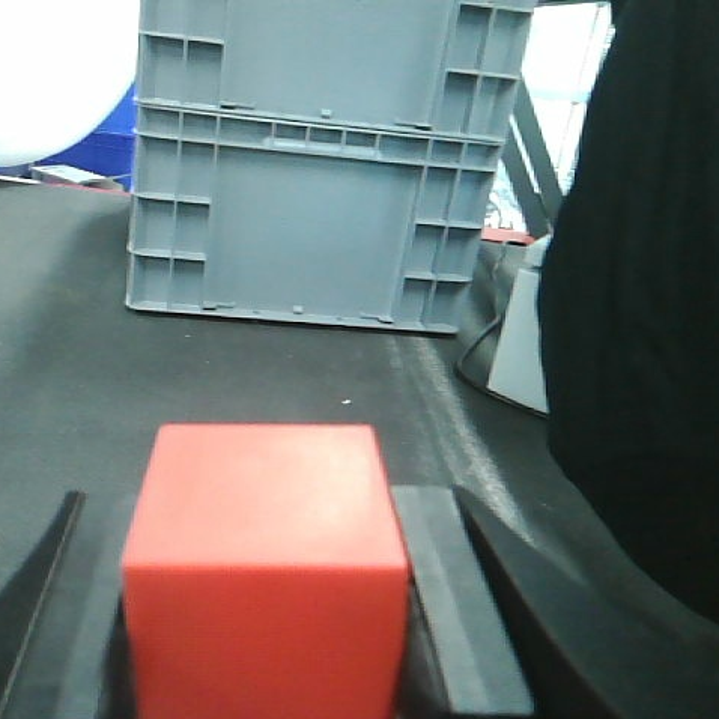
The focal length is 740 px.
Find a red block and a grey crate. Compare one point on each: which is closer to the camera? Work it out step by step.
Red block: at (265, 558), depth ≈ 8.4 cm
Grey crate: at (295, 197), depth ≈ 81.1 cm
Compare the depths: 8.4 < 81.1
Closer: red block
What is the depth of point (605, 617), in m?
0.08
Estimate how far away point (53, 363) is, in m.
0.70
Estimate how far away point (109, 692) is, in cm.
7.7
